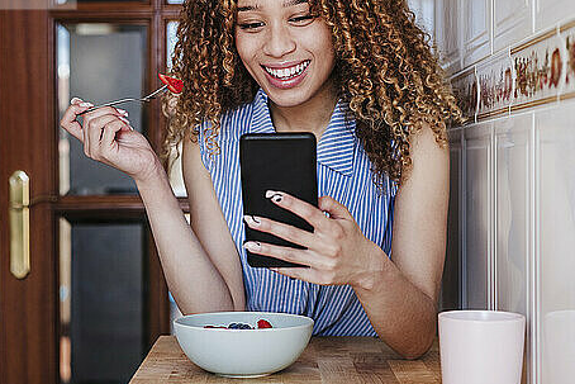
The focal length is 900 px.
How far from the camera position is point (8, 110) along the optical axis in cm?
226

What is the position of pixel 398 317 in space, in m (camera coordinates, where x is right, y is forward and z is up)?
(0.15, 1.25, -0.17)

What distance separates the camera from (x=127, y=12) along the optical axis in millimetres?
2250

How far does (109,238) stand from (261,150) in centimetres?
132

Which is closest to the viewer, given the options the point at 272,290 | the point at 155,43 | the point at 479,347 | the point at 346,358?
the point at 479,347

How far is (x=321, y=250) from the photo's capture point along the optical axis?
109 cm

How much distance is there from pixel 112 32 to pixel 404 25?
1.00 meters

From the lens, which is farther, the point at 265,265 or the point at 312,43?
the point at 312,43

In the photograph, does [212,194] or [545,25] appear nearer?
[545,25]

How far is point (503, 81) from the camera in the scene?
130 cm

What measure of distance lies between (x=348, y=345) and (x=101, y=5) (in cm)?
124

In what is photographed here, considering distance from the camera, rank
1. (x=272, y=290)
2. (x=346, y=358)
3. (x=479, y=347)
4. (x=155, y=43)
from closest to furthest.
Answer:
(x=479, y=347) < (x=346, y=358) < (x=272, y=290) < (x=155, y=43)

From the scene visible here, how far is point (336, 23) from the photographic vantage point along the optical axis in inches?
55.4

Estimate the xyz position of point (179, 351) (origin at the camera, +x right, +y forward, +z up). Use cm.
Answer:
(-16, 136, -24)

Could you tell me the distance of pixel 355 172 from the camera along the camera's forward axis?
1538 millimetres

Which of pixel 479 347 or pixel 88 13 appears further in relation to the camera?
pixel 88 13

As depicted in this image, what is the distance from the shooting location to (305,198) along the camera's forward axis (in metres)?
1.09

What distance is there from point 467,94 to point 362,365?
1.77 feet

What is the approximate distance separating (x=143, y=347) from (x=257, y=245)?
4.21 feet

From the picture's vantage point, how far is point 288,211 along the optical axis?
109 centimetres

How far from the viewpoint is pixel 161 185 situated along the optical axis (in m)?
1.49

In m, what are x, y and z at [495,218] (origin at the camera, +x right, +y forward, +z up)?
(0.30, 1.32, -0.04)

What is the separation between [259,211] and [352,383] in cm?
26
